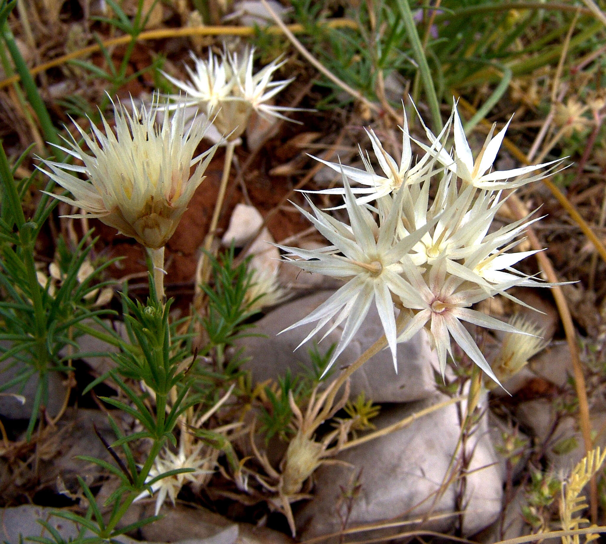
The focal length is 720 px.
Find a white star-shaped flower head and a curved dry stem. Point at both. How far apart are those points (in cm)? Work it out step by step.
White star-shaped flower head: pixel (359, 267), depth ≈ 15.0 cm
Curved dry stem: pixel (212, 228), depth ≈ 22.8 cm
Offset across the image ≈ 4.2 cm
Depth offset = 22.8 - 15.0 = 7.8 cm
Total distance = √(offset across the image² + depth offset²) = √(4.2² + 7.8²) = 8.9 cm
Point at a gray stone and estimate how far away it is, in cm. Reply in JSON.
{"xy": [407, 477], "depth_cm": 21.7}
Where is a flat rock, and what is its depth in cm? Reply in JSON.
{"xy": [362, 380], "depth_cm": 22.7}
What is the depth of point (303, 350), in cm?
23.7
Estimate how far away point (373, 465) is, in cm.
22.0
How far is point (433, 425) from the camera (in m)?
0.228
